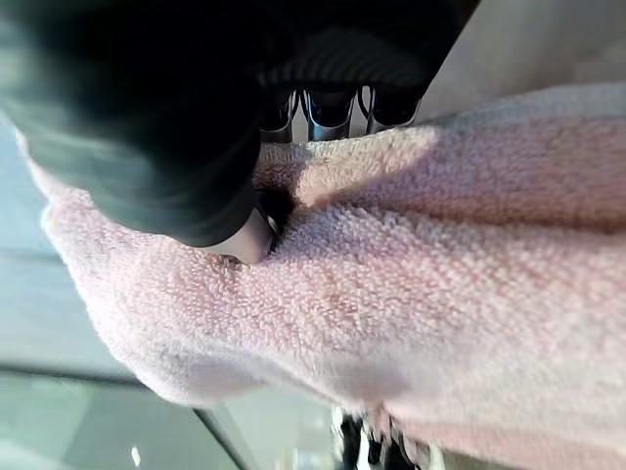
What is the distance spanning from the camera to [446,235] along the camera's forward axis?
99 mm

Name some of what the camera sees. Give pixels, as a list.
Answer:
- towel (440, 285)

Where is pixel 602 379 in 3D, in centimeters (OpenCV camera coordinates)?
(10.2, 4.4, 10.2)

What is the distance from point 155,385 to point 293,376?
5.6 cm

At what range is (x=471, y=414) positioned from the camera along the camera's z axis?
0.446ft

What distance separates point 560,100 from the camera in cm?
10.0

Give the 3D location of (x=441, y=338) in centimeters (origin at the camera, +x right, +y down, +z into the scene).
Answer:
(5.0, 3.1, 10.6)

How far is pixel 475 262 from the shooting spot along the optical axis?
10.0 cm

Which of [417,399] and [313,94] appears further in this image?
[417,399]

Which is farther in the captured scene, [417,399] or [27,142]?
[417,399]

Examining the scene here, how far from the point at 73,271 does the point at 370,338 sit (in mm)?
107

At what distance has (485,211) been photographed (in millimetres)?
102

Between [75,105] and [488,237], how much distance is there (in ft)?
0.36

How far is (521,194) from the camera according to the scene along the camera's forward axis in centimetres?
10.0

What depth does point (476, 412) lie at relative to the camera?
5.30 inches

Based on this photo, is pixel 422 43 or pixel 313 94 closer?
pixel 422 43

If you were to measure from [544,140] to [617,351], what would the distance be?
70 mm

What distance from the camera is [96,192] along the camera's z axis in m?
0.06
